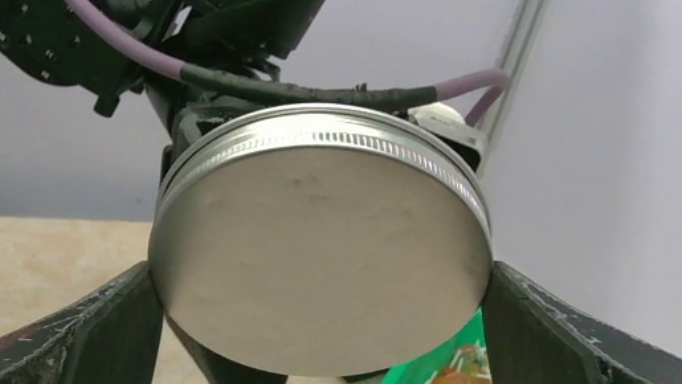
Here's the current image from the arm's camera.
- Need depth of the round metal lid from the camera.
- 4.9 inches
- Quick check: the round metal lid wider than 2 inches?
- Yes
